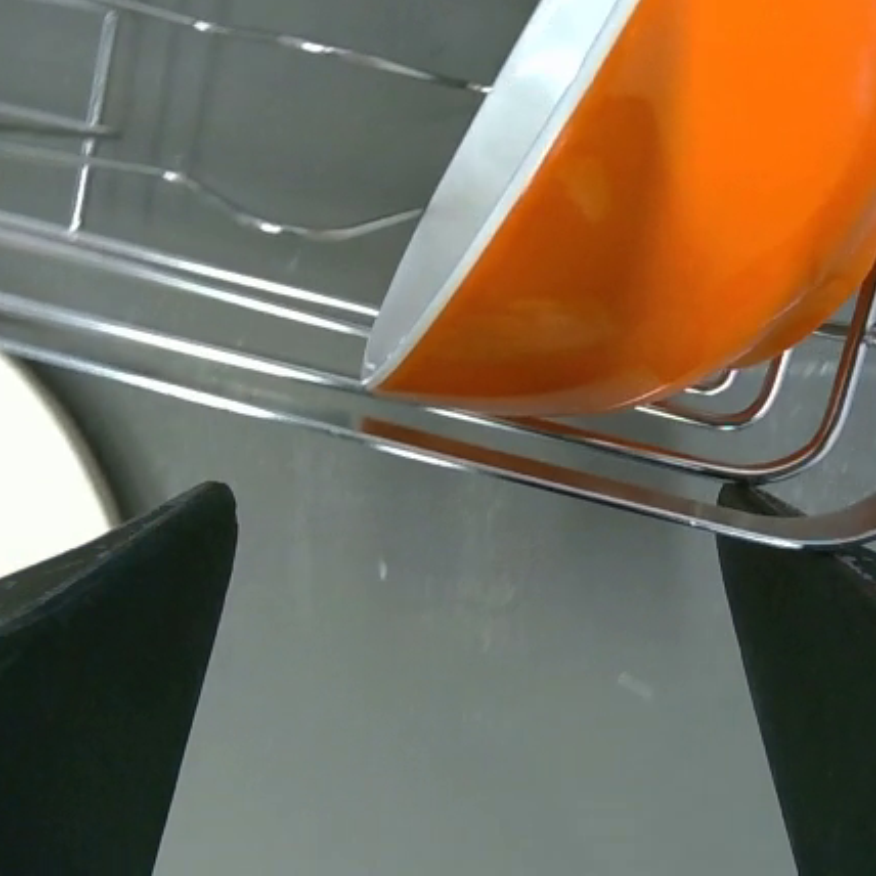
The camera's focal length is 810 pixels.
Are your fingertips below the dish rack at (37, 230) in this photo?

yes

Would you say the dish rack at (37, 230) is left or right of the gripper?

left

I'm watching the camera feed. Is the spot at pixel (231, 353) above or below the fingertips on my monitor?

above

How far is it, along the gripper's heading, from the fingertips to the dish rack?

approx. 110 mm

